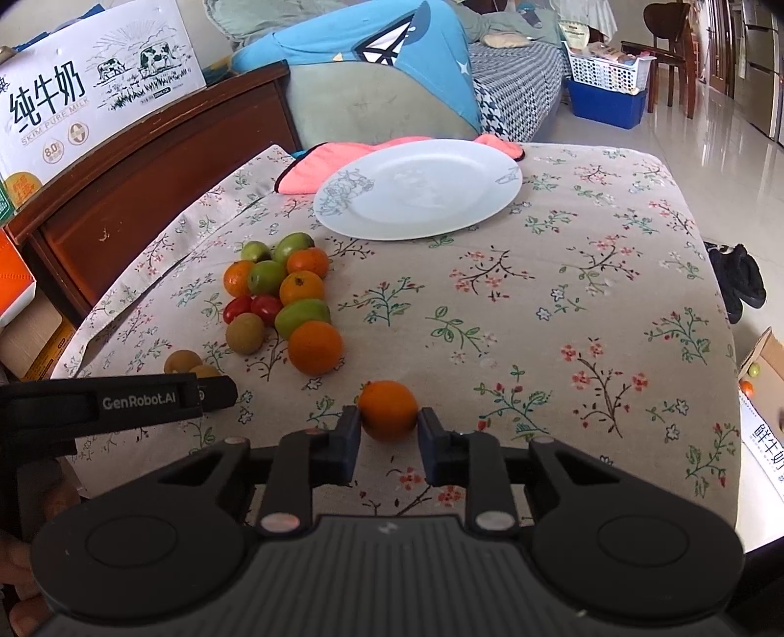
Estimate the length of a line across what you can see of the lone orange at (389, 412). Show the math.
Real size ~ 2.5 cm
Endpoints: (381, 380), (397, 440)
Apparent size = sqrt((397 - 381)**2 + (440 - 380)**2) = 62 px
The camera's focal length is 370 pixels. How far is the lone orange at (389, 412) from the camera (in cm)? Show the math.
Depth = focal length * real size / apparent size = 370 * 2.5 / 62 = 14.9 cm
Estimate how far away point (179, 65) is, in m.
0.372
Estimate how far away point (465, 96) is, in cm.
42.8
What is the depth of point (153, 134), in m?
0.334
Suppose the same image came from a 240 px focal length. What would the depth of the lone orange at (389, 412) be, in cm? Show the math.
Depth = focal length * real size / apparent size = 240 * 2.5 / 62 = 9.7 cm
